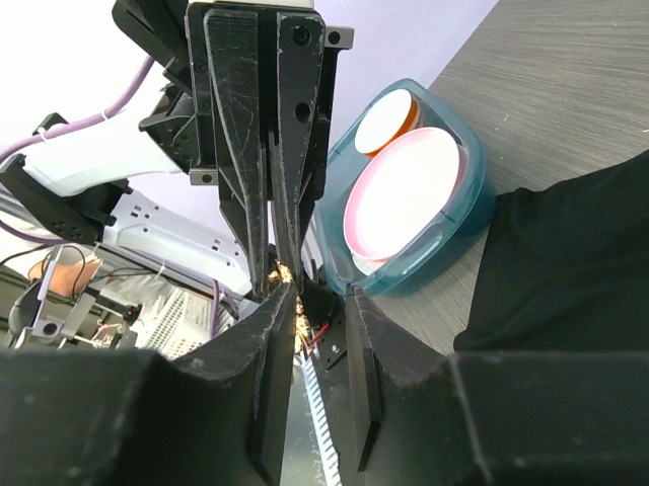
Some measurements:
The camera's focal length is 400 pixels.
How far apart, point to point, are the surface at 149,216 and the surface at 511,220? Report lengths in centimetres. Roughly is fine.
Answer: About 42 cm
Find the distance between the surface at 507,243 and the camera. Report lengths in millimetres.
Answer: About 415 mm
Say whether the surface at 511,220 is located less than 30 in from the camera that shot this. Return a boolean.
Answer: True
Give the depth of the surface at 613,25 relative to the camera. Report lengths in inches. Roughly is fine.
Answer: About 18 in
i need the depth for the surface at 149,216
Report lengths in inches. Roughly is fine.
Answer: About 19 in
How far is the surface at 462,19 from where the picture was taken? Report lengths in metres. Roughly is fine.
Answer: About 0.72 m
